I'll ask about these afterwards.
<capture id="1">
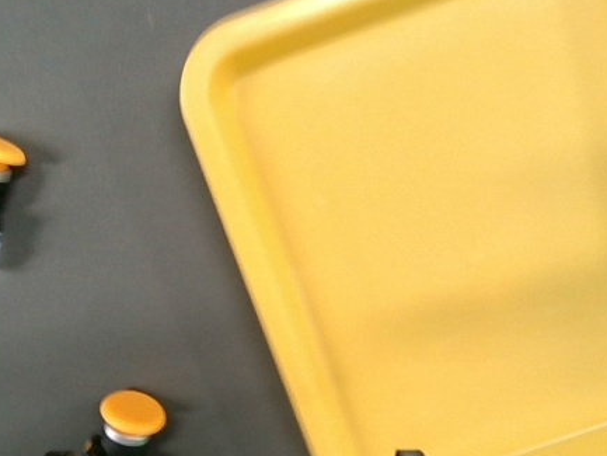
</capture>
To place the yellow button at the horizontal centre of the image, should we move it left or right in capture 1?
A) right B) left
A)
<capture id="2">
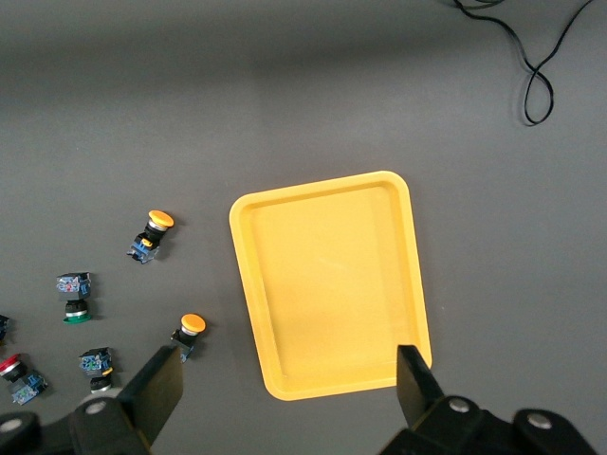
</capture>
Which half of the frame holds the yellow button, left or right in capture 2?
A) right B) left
B)
